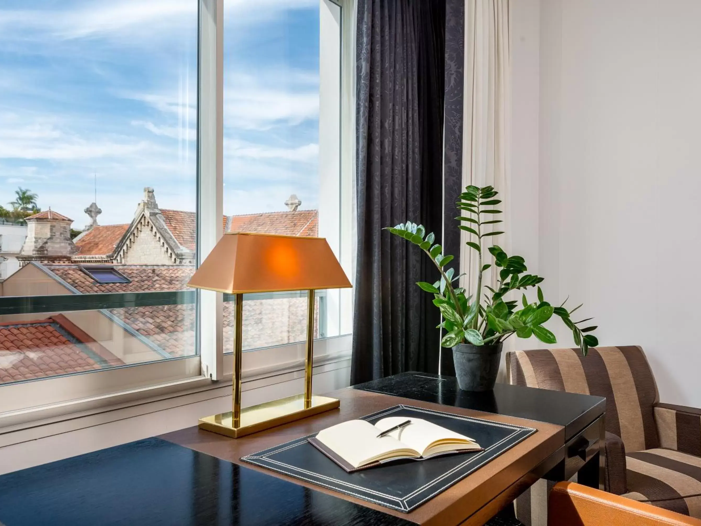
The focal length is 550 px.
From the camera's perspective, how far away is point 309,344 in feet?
4.62

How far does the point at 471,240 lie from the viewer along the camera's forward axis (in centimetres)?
243

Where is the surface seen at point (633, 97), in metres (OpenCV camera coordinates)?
(1.32, -0.77, 2.51)

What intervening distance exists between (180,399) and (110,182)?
67cm

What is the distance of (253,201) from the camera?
6.61 feet

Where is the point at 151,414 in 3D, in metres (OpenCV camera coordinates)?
(-0.57, 0.43, 1.57)

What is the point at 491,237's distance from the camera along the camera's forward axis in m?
2.57

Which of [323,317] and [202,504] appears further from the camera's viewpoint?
[323,317]

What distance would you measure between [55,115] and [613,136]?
7.63 feet

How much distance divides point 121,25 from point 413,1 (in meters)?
1.40

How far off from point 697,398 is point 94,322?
239cm

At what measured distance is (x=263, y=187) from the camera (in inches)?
80.9

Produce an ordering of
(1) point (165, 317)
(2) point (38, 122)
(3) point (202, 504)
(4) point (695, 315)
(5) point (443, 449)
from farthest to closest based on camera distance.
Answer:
1. (4) point (695, 315)
2. (1) point (165, 317)
3. (2) point (38, 122)
4. (5) point (443, 449)
5. (3) point (202, 504)

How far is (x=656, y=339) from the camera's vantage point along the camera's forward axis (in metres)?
2.44

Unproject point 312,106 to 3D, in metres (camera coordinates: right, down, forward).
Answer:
(-0.16, -0.65, 2.27)

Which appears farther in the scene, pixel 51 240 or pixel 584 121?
pixel 584 121

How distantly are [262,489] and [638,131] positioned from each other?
94.0 inches

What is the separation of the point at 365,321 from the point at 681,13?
195cm

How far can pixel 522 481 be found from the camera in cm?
109

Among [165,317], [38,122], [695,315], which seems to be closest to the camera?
[38,122]

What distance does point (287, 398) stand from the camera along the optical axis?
143 centimetres

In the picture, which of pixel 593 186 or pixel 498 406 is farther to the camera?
pixel 593 186

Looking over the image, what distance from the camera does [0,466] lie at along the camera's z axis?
4.14 feet
